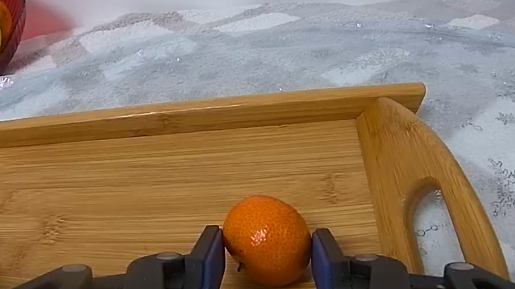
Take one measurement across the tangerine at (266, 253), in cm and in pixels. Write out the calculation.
Actual size: about 3.1 cm
Edge pixels: (266, 195), (266, 285)
Size in pixels = 285 - 195 = 90 px
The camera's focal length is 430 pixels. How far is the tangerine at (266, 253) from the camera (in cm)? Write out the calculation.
Depth = focal length * actual size / size in pixels = 430 * 3.1 / 90 = 14.8 cm
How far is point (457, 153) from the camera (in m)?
0.234
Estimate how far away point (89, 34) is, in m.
0.487
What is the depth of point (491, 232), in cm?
13.9
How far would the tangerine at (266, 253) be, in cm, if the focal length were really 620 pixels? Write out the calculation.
Depth = focal length * actual size / size in pixels = 620 * 3.1 / 90 = 21.4 cm
